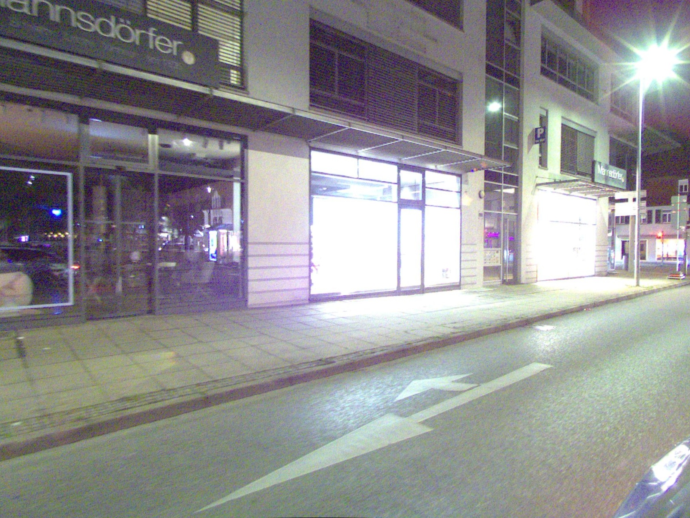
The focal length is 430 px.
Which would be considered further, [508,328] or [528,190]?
[528,190]

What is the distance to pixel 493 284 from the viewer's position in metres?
15.0

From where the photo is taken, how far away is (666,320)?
909 centimetres

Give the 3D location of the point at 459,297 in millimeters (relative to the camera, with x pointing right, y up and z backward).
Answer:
(2984, -973, -11407)

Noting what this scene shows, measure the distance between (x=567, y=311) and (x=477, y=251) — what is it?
14.7ft

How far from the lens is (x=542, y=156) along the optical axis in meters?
17.9

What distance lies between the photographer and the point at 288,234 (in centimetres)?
945

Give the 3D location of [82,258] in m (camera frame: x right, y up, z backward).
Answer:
(-4.29, 0.01, -6.76)

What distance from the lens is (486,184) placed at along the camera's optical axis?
14.6 metres

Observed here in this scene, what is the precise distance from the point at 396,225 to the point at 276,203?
3.86m

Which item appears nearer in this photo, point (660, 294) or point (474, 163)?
point (474, 163)

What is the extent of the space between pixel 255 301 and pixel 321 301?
1.68m

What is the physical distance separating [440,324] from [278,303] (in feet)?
11.5

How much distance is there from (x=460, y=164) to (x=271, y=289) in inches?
282

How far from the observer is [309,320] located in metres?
7.69

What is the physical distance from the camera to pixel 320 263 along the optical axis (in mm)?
10511

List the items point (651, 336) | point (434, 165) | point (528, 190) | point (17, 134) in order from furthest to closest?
point (528, 190), point (434, 165), point (17, 134), point (651, 336)

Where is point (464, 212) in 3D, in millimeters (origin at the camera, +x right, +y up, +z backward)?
(3793, 1428, -13921)

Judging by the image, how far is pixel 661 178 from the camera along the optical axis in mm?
46361

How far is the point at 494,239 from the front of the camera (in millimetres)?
17413

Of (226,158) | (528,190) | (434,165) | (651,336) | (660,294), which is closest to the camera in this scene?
(651,336)

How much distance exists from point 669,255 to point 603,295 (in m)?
41.7

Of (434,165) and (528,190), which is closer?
(434,165)
